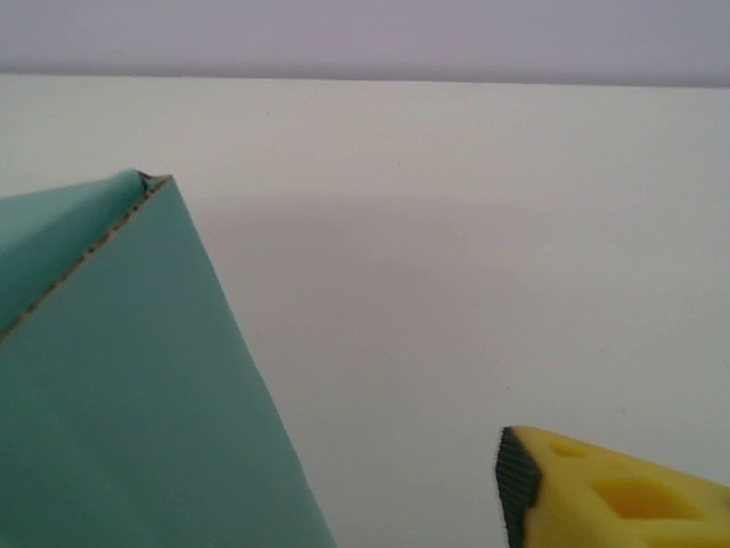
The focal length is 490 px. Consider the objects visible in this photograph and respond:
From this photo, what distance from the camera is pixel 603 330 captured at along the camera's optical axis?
0.281 metres

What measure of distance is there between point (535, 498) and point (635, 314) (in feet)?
0.807

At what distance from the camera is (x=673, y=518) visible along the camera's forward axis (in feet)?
0.206

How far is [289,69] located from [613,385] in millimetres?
378

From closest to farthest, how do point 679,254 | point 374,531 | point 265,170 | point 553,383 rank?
point 374,531 < point 553,383 < point 679,254 < point 265,170

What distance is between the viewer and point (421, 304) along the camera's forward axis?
0.300 meters

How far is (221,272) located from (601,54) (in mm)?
350

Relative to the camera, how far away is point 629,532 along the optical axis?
0.059 meters

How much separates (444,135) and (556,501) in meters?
0.353

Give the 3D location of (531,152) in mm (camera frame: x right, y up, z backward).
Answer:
(127, 93, -372)

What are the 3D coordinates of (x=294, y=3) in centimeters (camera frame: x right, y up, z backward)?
(-5.9, 22.6, -40.2)

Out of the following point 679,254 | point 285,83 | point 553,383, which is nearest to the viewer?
point 553,383

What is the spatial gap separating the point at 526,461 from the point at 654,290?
0.260m

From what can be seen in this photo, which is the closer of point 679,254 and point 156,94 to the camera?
point 679,254

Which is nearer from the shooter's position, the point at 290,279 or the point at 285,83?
the point at 290,279

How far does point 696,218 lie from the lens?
0.323m

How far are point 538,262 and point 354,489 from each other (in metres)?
0.177

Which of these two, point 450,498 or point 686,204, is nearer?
point 450,498

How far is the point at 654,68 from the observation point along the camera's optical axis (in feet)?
1.320

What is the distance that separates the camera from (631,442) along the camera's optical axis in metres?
0.244

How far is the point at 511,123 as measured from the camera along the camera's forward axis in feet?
1.290

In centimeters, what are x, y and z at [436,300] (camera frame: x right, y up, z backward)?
(4.4, -1.6, -30.1)

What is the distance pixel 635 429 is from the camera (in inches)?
9.74
